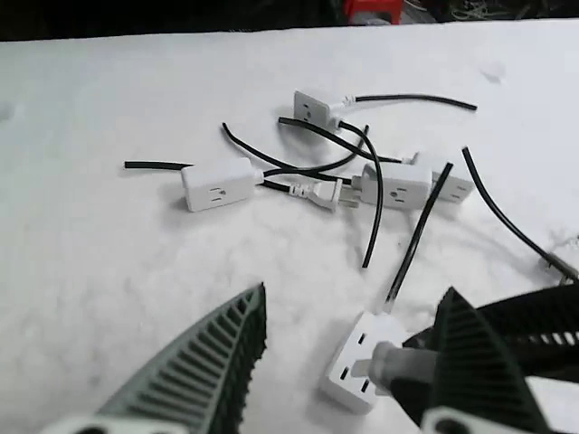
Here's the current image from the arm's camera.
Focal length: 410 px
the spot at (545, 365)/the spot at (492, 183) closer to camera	spot at (545, 365)
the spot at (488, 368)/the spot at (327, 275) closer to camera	spot at (488, 368)
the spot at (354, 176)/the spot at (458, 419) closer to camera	spot at (458, 419)
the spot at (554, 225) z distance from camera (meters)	0.277
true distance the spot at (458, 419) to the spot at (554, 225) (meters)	0.255
